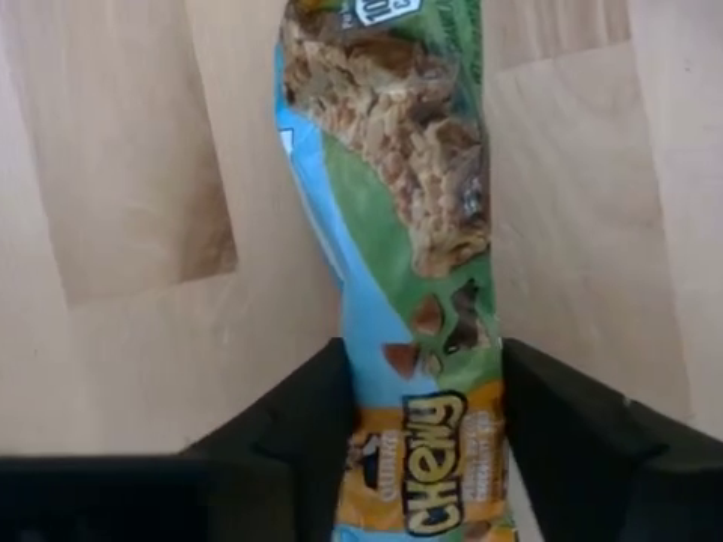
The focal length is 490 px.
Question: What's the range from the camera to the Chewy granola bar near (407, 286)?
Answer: The camera is 3.3 in from the Chewy granola bar near (407, 286).

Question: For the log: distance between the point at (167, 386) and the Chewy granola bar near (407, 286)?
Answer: approx 2.8 in

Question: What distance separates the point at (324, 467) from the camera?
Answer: About 2.8 in from the camera.

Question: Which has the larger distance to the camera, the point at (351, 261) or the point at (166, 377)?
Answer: The point at (166, 377), it's more distant.

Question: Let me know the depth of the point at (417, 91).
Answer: Roughly 3.1 in.

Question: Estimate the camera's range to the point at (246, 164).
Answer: I'd say 4.4 in.

